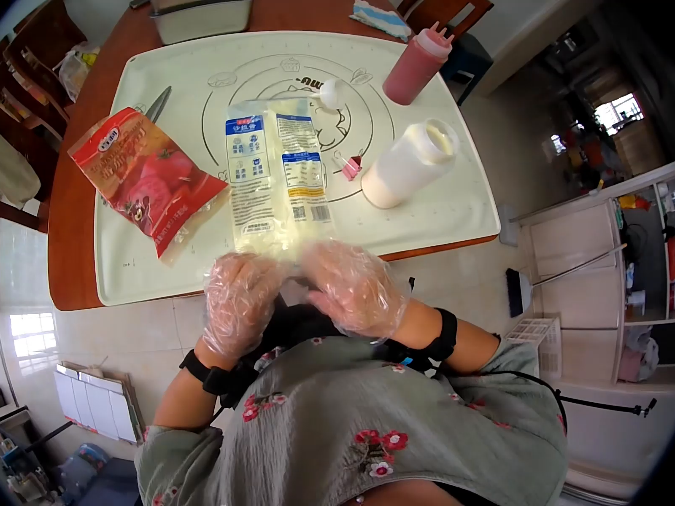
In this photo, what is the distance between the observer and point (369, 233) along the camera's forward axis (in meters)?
0.362

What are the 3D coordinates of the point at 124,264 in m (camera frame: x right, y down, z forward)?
(-0.286, 0.014, 0.263)

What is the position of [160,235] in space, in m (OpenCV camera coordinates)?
(-0.208, -0.021, 0.253)

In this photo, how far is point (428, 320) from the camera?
0.964ft

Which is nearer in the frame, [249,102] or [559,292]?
[249,102]

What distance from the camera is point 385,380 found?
9.50 inches

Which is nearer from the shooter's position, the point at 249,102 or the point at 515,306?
the point at 249,102

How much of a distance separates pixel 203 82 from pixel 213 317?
38.1cm

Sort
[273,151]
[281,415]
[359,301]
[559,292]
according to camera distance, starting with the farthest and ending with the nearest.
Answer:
[559,292]
[273,151]
[359,301]
[281,415]

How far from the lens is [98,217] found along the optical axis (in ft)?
0.833

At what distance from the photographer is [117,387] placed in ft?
2.290

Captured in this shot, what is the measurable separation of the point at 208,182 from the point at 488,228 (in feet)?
1.567

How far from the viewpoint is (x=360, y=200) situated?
0.372m

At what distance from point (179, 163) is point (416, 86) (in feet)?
1.345

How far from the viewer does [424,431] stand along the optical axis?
0.534ft

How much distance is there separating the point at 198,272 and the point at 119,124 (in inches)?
11.14

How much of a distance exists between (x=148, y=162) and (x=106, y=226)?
116 millimetres

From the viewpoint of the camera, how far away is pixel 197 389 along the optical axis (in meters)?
0.247

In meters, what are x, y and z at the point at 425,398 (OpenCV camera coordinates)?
(0.090, 0.144, 0.219)

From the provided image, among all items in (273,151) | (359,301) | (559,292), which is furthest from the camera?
(559,292)

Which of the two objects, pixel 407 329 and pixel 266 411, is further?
pixel 407 329

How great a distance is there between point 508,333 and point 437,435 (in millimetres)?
1732

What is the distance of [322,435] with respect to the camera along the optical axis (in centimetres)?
18.3
